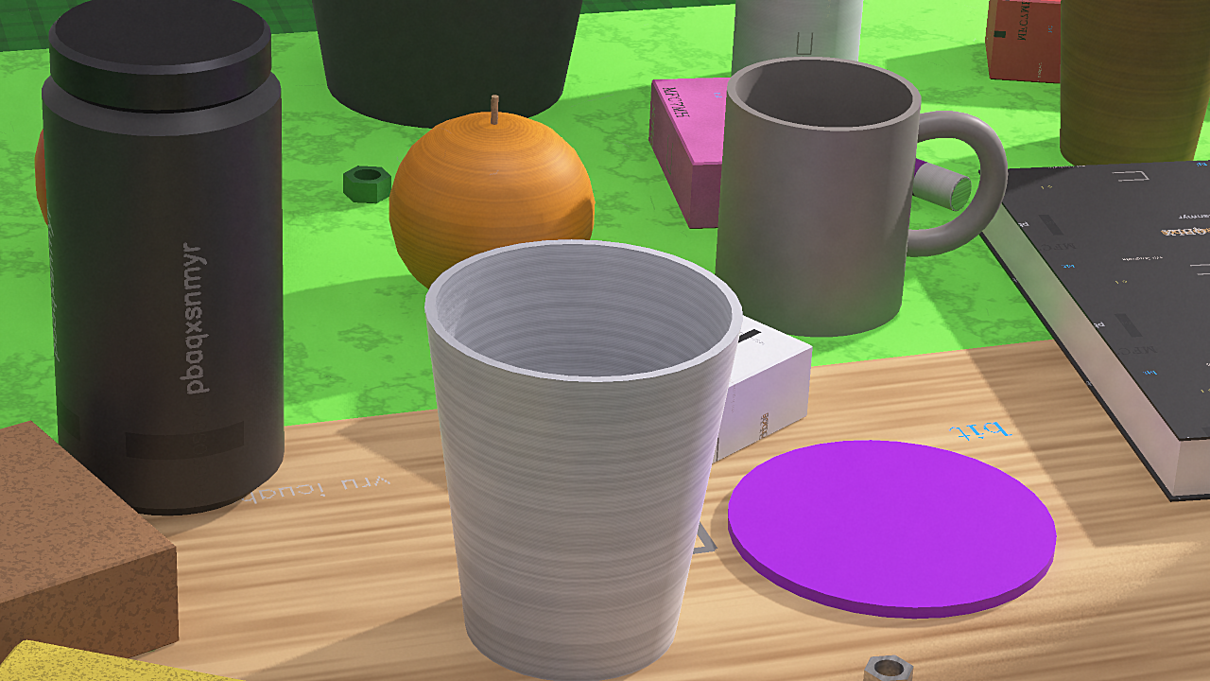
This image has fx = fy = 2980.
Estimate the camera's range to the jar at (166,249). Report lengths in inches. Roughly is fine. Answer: 35 in
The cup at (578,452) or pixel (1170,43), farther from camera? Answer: pixel (1170,43)
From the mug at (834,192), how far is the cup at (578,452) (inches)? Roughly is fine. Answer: 10 in
